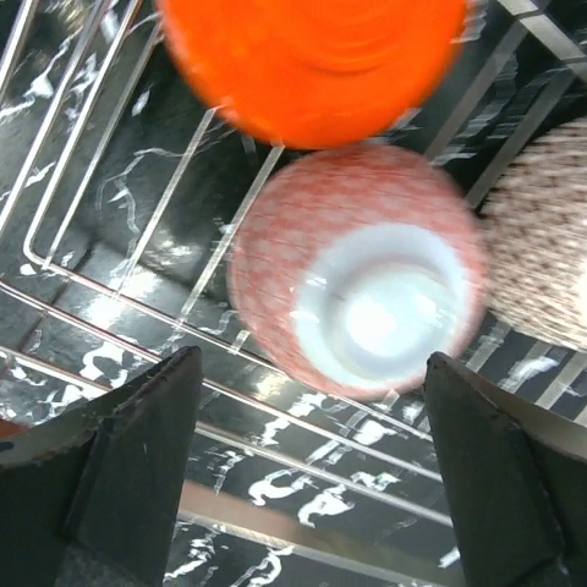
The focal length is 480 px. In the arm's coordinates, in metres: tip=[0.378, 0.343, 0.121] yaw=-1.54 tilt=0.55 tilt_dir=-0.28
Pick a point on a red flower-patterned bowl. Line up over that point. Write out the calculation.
Red flower-patterned bowl: at (356, 265)
Where the gripper would land: (294, 322)
Offset right in the picture ≈ 0.022 m
Offset up in the picture ≈ 0.022 m
Picture right, in the arm's axes = (cos(yaw), sin(yaw)) = (cos(-1.54), sin(-1.54)) = (0.031, -1.000)
Picture up, in the arm's axes = (-sin(yaw), cos(yaw)) = (1.000, 0.031)
Move = offset right × picture right + offset up × picture up = 0.022 × (0.031, -1.000) + 0.022 × (1.000, 0.031) = (0.023, -0.021) m
Target = tip + move = (0.378, 0.343) + (0.023, -0.021) = (0.401, 0.322) m
Length of the move = √(0.023² + (-0.021)²) = 0.031 m
Lined up before the move (within 0.02 m)? 0.031 ≥ 0.02, so no
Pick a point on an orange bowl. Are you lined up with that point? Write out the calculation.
Orange bowl: at (318, 73)
Where the gripper would land: (294, 322)
Offset right in the picture ≈ 0.009 m
Offset up in the picture ≈ 0.084 m
Picture right, in the arm's axes = (cos(yaw), sin(yaw)) = (cos(-1.54), sin(-1.54)) = (0.031, -1.000)
Picture up, in the arm's axes = (-sin(yaw), cos(yaw)) = (1.000, 0.031)
Move = offset right × picture right + offset up × picture up = 0.009 × (0.031, -1.000) + 0.084 × (1.000, 0.031) = (0.084, -0.006) m
Target = tip + move = (0.378, 0.343) + (0.084, -0.006) = (0.462, 0.337) m
Length of the move = √(0.084² + (-0.006)²) = 0.084 m
Lined up (within 0.02 m)? 0.084 ≥ 0.02, so no
